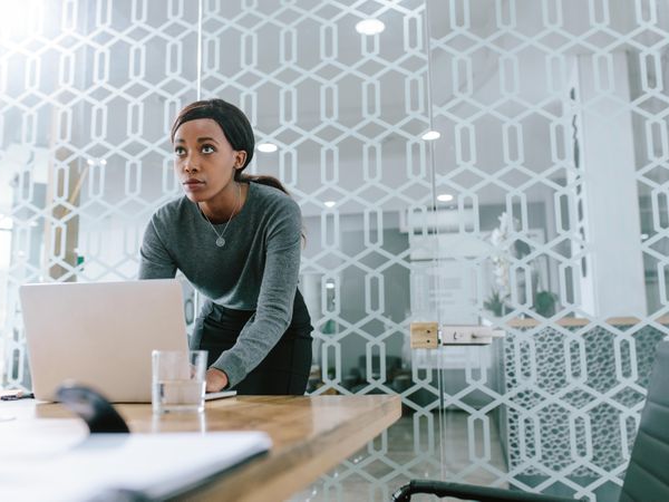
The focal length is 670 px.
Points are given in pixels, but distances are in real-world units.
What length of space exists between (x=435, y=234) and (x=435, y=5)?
0.95 meters

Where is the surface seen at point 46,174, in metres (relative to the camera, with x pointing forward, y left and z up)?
(3.05, 1.32, 0.35)

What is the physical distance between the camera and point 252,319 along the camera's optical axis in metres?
1.81

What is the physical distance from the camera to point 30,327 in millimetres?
1196

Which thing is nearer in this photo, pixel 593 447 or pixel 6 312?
pixel 593 447

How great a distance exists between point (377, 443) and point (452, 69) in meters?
1.48

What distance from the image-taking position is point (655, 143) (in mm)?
2476

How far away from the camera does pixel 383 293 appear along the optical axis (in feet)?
8.46

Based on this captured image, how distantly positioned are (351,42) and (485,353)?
4.50ft

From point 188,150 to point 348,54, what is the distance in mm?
1151

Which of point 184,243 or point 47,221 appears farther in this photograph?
point 47,221

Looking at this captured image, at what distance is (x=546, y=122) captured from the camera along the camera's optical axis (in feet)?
8.44

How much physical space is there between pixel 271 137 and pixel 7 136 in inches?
51.9

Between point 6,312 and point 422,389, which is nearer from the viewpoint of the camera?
point 422,389

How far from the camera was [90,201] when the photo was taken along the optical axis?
2970mm

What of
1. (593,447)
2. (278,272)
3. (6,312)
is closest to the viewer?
(278,272)

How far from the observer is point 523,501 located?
3.32ft

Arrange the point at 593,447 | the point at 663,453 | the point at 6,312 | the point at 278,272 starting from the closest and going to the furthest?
the point at 663,453
the point at 278,272
the point at 593,447
the point at 6,312

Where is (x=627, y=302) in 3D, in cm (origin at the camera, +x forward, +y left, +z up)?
(241, -105, -19)

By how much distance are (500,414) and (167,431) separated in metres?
1.96

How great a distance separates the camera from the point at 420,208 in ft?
8.52

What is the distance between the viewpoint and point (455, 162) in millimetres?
2606

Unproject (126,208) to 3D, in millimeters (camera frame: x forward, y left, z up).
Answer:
(2920, 912, 188)
